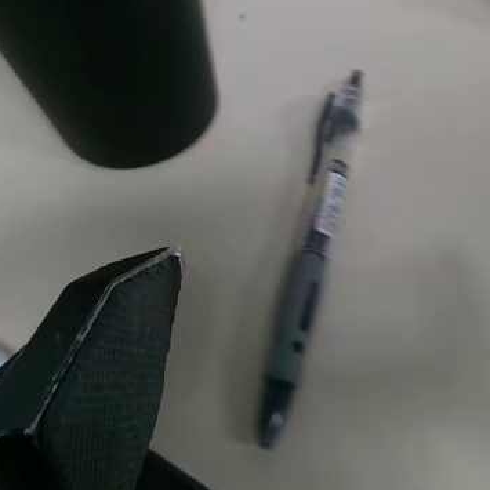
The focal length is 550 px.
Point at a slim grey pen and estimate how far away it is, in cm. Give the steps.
Pixel: (311, 267)
Edges: (293, 254), (328, 262)
Span in the image = sqrt((328 - 293)^2 + (262 - 254)^2) = 36 px
True span: about 1.0 cm
Distance from the camera = focal length * true span / span in the image = 550 * 1.0 / 36 = 15.3 cm
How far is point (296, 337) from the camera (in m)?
0.141
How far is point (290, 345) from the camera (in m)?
0.140
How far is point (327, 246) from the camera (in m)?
0.161
